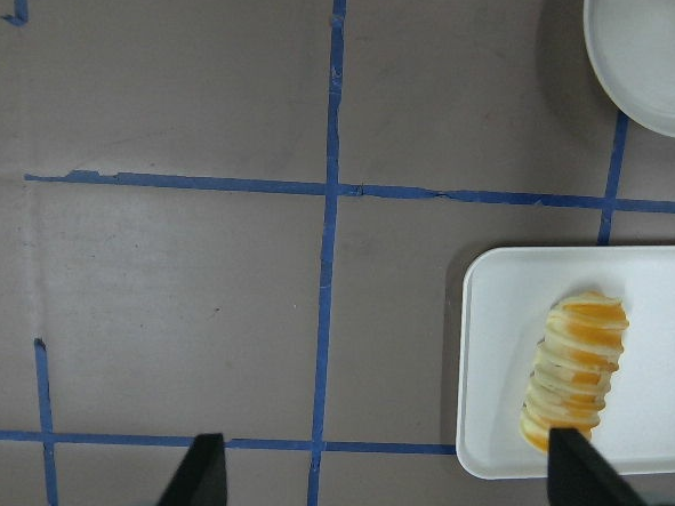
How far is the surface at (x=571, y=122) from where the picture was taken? Close to 43.2 cm.
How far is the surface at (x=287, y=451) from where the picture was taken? Close to 49.8 cm.
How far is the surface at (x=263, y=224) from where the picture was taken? Close to 44.6 cm.
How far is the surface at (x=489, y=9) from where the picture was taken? Close to 41.0 cm.
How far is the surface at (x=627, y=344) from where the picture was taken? Close to 47.8 cm.
